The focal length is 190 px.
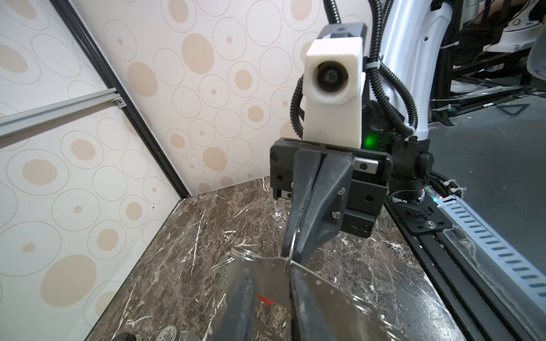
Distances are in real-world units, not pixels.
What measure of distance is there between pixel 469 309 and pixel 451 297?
0.066ft

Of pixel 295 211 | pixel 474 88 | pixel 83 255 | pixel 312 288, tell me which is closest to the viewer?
pixel 312 288

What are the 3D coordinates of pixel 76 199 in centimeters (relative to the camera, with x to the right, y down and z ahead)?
(-51.5, 7.1, 50.3)

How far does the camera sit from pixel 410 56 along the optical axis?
281mm

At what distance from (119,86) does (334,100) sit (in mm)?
811

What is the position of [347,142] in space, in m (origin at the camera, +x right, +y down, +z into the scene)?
(0.063, -0.022, 0.156)

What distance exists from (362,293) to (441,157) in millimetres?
411

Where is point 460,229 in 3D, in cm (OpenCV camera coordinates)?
(34.3, 9.8, 34.4)

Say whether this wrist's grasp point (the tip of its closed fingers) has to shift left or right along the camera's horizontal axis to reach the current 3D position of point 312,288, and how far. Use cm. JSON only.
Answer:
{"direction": "right", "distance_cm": 2.3}

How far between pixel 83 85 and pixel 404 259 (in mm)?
932

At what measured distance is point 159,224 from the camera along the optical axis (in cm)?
72.9

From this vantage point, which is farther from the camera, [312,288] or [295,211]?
[295,211]

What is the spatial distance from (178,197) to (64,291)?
444 millimetres

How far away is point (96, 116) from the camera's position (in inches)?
23.47

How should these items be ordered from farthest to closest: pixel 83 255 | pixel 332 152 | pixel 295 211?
pixel 83 255
pixel 332 152
pixel 295 211

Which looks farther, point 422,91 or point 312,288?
point 422,91

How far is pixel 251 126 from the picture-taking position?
0.713 metres

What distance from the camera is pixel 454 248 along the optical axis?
32.5cm

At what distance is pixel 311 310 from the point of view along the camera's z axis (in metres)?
0.067

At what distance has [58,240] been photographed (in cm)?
45.4

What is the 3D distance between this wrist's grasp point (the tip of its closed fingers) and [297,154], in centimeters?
8.7

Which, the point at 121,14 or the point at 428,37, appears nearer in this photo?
the point at 428,37

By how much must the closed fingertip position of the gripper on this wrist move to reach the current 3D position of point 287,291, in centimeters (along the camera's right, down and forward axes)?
(1.0, 1.2, 1.2)

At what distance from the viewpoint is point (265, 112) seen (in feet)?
2.239

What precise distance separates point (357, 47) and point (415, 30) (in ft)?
0.809

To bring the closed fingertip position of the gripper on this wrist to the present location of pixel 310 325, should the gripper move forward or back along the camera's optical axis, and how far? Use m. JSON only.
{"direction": "back", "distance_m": 0.033}

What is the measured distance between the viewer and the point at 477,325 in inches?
9.84
